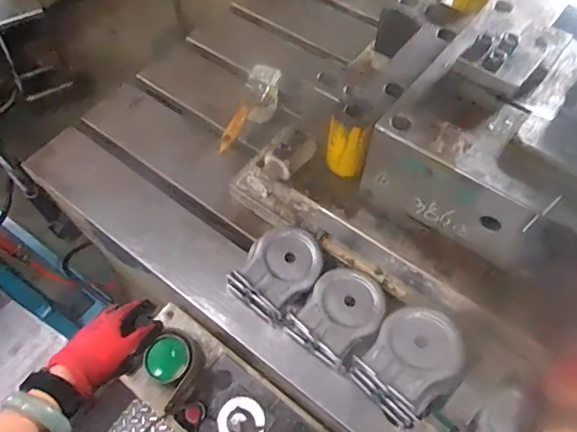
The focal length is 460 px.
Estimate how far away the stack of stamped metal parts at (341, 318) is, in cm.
63.5
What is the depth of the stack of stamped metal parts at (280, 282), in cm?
68.3
